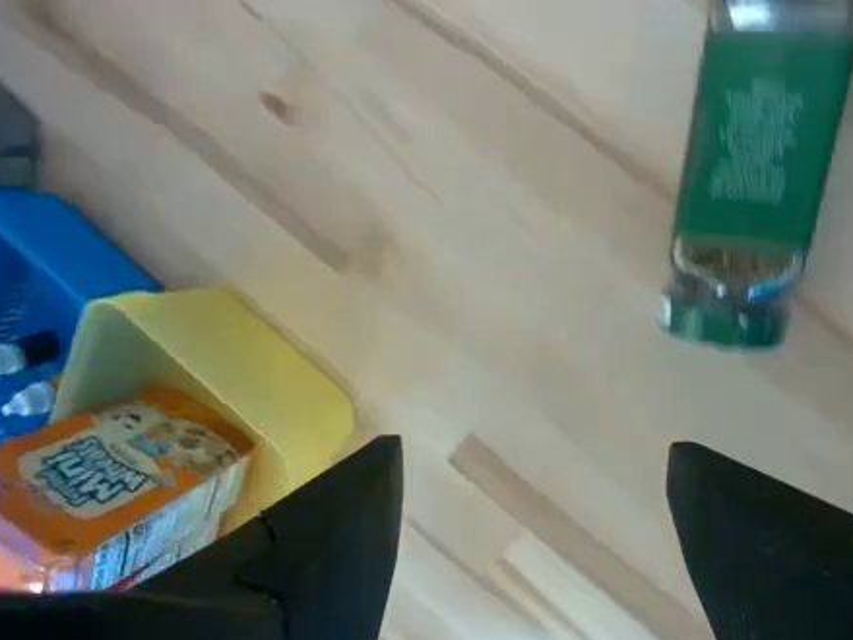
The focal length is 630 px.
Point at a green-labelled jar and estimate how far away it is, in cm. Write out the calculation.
Position in the image: (782, 41)
Endpoints: (687, 155), (825, 179)
Size in pixels = sqrt((825 - 687)^2 + (179 - 155)^2) = 140 px
Real size ≈ 4.0 cm
Depth = focal length * real size / size in pixels = 630 * 4.0 / 140 = 18.0 cm
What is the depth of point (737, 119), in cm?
18.8
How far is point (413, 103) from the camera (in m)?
0.264
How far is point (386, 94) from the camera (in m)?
0.267
